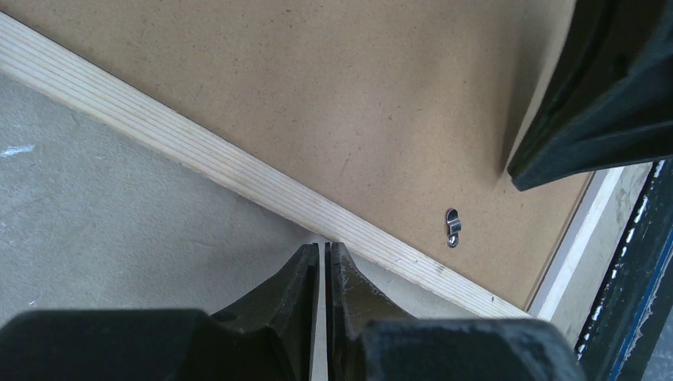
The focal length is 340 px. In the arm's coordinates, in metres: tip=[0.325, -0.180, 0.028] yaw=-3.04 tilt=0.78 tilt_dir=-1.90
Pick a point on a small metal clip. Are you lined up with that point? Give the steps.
Small metal clip: pixel (454, 224)
Where the gripper would land if lowered straight down: (318, 246)
Offset right in the picture ≈ 0.078 m
Offset up in the picture ≈ 0.004 m
Picture right, in the arm's axes = (cos(yaw), sin(yaw)) = (cos(-3.04), sin(-3.04)) = (-0.995, -0.101)
Picture up, in the arm's axes = (-sin(yaw), cos(yaw)) = (0.101, -0.995)
Move = offset right · picture right + offset up · picture up = 0.078 · (-0.995, -0.101) + 0.004 · (0.101, -0.995) = (-0.077, -0.012) m
Target = tip + move = (0.325, -0.180) + (-0.077, -0.012) = (0.248, -0.192) m
Distance to move = √((-0.077)² + (-0.012)²) = 0.078 m
Lined up (within 0.02 m)? 0.078 ≥ 0.02, so no
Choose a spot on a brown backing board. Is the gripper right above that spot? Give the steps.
Brown backing board: pixel (370, 93)
Where the gripper would land if lowered straight down: (318, 246)
Offset right in the picture ≈ 0.024 m
Offset up in the picture ≈ 0.069 m
Picture right, in the arm's axes = (cos(yaw), sin(yaw)) = (cos(-3.04), sin(-3.04)) = (-0.995, -0.101)
Picture up, in the arm's axes = (-sin(yaw), cos(yaw)) = (0.101, -0.995)
Move = offset right · picture right + offset up · picture up = 0.024 · (-0.995, -0.101) + 0.069 · (0.101, -0.995) = (-0.017, -0.071) m
Target = tip + move = (0.325, -0.180) + (-0.017, -0.071) = (0.308, -0.251) m
Distance to move = √((-0.017)² + (-0.071)²) = 0.073 m
Lined up (within 0.02 m)? 0.073 ≥ 0.02, so no
